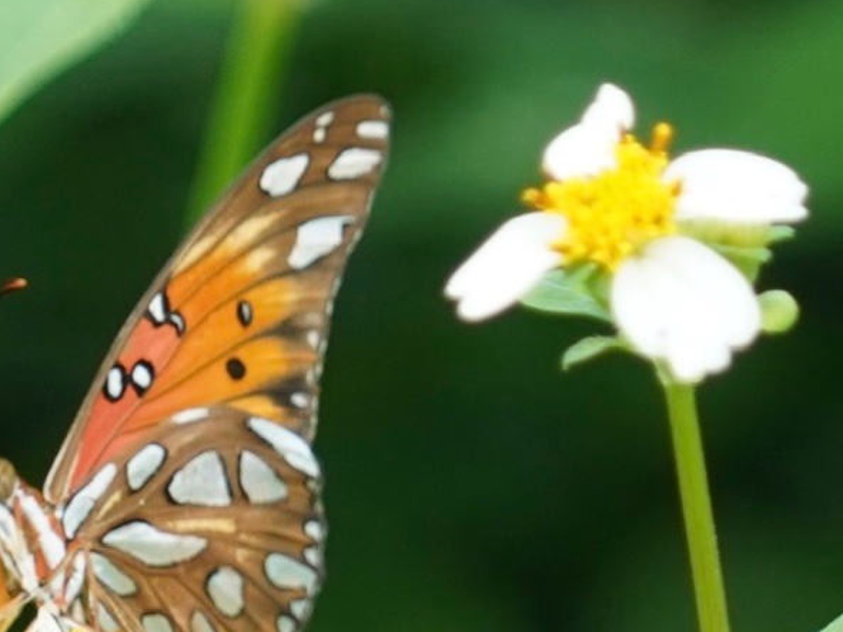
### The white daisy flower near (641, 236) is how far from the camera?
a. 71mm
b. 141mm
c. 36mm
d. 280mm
d. 280mm

